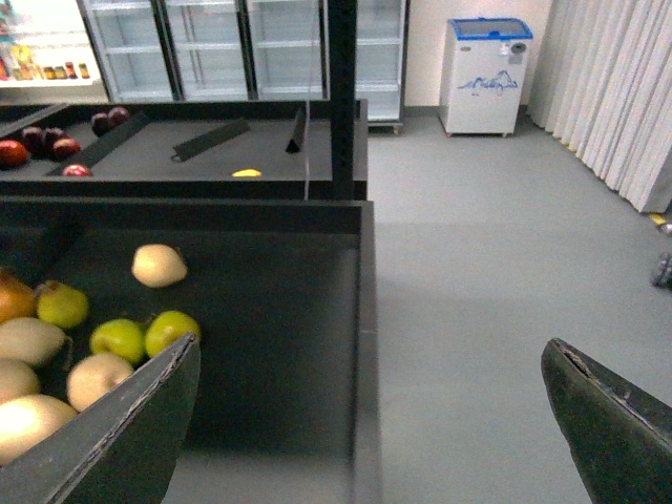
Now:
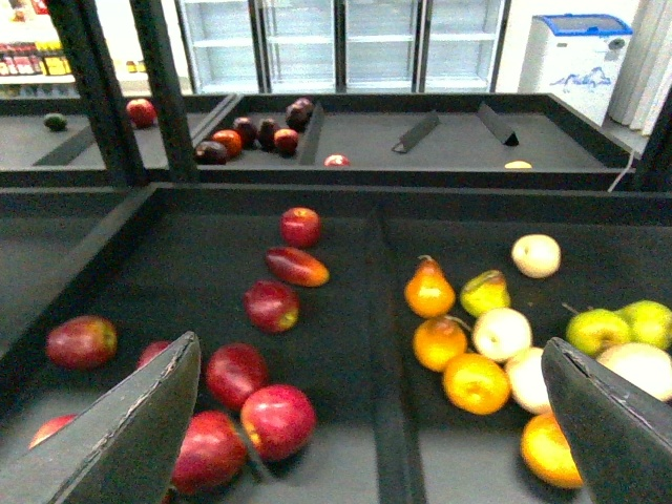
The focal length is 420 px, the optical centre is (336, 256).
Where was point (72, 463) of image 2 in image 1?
on the gripper
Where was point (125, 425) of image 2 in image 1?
on the gripper
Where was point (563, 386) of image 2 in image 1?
on the gripper
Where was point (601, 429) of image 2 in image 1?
on the gripper
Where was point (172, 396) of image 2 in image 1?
on the gripper
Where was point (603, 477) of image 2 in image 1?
on the gripper
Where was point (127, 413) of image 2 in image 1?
on the gripper
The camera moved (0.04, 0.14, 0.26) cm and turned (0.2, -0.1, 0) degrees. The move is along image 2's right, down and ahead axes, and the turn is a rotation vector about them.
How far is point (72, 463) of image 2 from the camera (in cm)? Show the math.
Same point in image 1: it moves with the camera, so can't triangulate
Estimated depth ≈ 6.1 cm
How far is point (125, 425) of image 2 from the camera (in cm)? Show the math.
Same point in image 1: it moves with the camera, so can't triangulate
Estimated depth ≈ 6.9 cm
